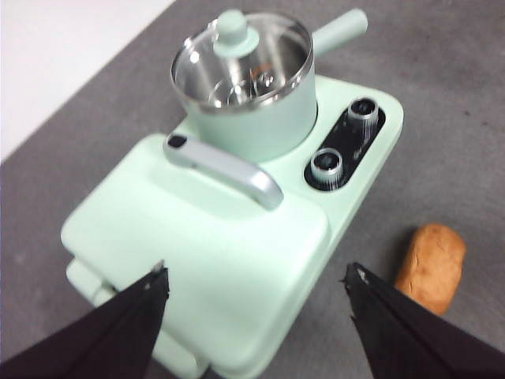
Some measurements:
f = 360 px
With the camera at the origin and axes x right, y down, z forward, what are the coordinates of the potato in m? -> [0.155, 0.079, 0.328]
How far and in which direction is the grey handle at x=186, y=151 from the gripper's fingertips? Give it as x, y, z in m using camera axes x right, y down, z forward. -> [-0.073, -0.068, 0.238]
Relative to the point where the closed fingertips meet, find the position of the knob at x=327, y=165 along the camera axes x right, y down, z forward. Give the answer in m. -> [0.072, -0.056, 0.256]
